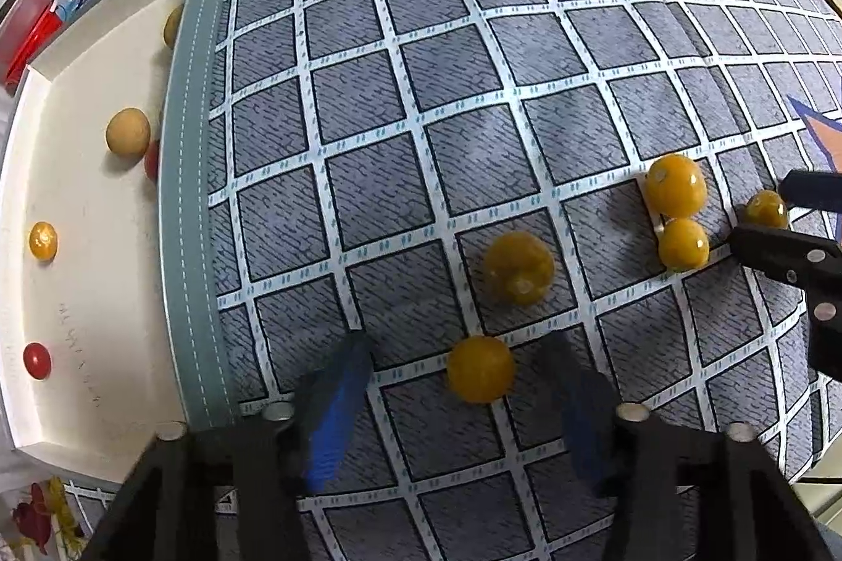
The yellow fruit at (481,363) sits 11 centimetres from the camera.
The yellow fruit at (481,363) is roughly 2 centimetres across.
